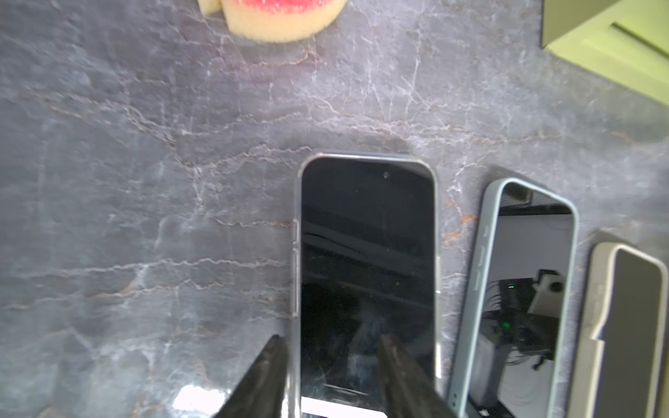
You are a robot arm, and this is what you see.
Query: How far away along the pointing direction is the phone at (x=366, y=237) from the gripper fingertips in m?
Result: 0.037 m.
Query: Should the arm shift up or down, in the image from its camera, to be aimed at the phone at (x=366, y=237)?
Result: Up.
Query: How far across, left or right, is the phone at (x=366, y=237) from the jaws in m?
Result: Right by 0.017 m.
